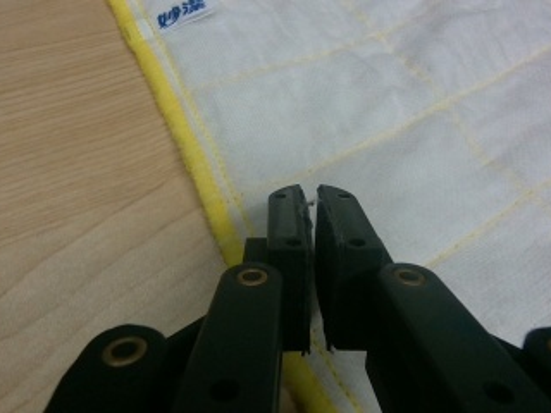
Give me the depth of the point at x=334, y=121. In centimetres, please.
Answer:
about 13.8 centimetres
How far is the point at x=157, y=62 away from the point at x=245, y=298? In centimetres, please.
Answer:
about 11.7 centimetres
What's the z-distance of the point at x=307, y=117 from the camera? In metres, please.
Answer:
about 0.138 metres
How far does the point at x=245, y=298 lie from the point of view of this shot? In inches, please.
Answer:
about 2.6 inches
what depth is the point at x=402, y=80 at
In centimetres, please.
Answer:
about 15.1 centimetres
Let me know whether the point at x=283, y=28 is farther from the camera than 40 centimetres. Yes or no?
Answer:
no
